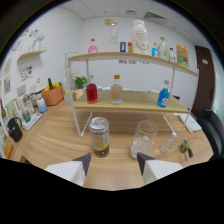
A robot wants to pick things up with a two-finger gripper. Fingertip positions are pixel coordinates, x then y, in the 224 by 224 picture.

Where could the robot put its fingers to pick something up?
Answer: [[164, 137], [177, 143]]

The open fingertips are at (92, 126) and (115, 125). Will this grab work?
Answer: No

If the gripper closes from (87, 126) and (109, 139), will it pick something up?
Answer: Yes

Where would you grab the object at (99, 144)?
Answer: [[86, 132], [112, 129]]

